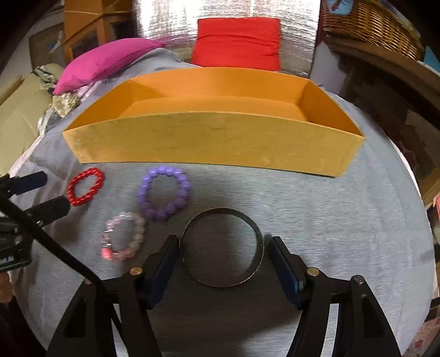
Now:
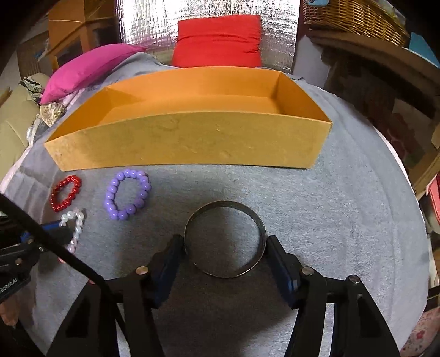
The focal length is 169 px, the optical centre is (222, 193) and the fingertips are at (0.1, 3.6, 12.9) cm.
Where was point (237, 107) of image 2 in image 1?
[266, 111]
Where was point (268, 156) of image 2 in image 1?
[298, 163]
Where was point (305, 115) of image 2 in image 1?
[336, 126]
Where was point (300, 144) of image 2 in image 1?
[333, 154]
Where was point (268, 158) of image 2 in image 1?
[298, 164]
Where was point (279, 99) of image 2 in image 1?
[305, 107]
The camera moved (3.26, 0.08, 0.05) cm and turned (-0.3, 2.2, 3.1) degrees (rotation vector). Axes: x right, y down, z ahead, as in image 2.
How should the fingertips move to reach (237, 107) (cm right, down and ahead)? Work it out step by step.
Same point in image 1: (266, 111)
Lens distortion: too large to triangulate
Depth by eye ≈ 25.1 cm
Right of the camera ≈ 2.5 cm
Down from the camera ≈ -14.2 cm
From the fingertips = (right, down, depth) − fingertips = (2.5, -14.2, 25.1) − (0.1, 3.6, 12.9) = (2.4, -17.8, 12.2) cm
If I closed now, would that point be between the fingertips? no
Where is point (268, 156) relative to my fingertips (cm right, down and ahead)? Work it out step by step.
Same point in image 1: (298, 163)
Lens distortion: too large to triangulate
Depth by eye ≈ 15.9 cm
Right of the camera ≈ 4.5 cm
Down from the camera ≈ -3.6 cm
From the fingertips = (right, down, depth) − fingertips = (4.5, -3.6, 15.9) − (0.1, 3.6, 12.9) = (4.4, -7.2, 3.0) cm
If I closed now, would that point be between the fingertips? no
